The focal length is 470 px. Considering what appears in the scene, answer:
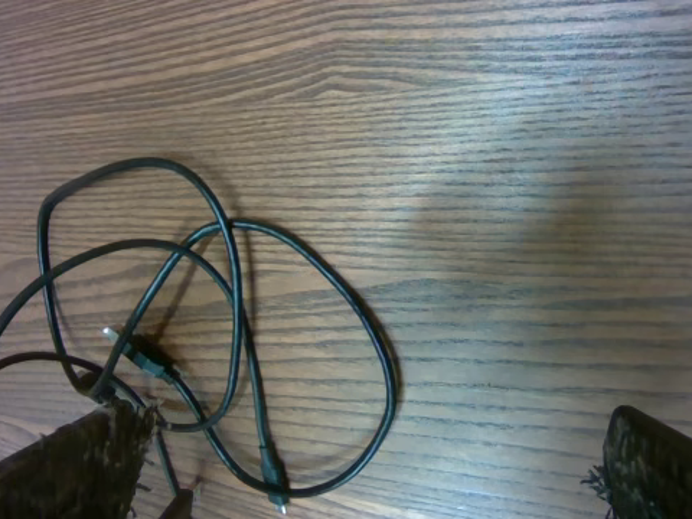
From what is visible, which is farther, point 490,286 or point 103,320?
point 103,320

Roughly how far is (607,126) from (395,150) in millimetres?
81

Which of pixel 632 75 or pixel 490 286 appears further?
pixel 490 286

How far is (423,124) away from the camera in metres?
0.189

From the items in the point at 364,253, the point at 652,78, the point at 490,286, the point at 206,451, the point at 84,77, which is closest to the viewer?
the point at 652,78

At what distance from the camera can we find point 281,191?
223 mm

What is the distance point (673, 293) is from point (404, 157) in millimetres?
115

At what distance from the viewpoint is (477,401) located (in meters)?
0.203

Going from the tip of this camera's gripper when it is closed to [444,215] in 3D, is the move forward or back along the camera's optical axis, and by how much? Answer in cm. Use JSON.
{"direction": "forward", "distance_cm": 9.8}

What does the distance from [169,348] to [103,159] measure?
11.1 centimetres

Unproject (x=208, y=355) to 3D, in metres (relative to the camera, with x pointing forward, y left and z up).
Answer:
(0.263, 0.075, -0.053)

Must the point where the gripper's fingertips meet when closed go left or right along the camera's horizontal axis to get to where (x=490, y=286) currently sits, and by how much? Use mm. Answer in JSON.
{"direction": "right", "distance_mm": 53}

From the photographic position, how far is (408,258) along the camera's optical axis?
203 millimetres

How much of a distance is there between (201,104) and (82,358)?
0.184 metres

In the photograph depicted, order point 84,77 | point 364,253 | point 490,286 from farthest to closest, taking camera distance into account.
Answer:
point 84,77 > point 364,253 > point 490,286

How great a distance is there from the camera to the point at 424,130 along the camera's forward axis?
18.9cm

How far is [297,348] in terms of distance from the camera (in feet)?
0.778

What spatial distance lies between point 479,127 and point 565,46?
4.1 centimetres

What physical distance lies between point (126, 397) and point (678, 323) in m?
0.297

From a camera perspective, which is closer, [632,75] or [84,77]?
[632,75]

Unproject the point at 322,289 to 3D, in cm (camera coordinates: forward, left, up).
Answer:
(22.4, 1.1, -1.4)

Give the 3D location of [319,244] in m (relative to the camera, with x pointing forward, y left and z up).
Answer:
(0.220, 0.012, 0.007)

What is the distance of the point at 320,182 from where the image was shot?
0.700ft

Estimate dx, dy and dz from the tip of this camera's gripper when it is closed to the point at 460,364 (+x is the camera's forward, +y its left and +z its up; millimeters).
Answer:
(108, -44, -12)

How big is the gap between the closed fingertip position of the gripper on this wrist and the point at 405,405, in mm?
130

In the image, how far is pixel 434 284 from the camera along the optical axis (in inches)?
7.90

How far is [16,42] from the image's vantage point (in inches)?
10.80
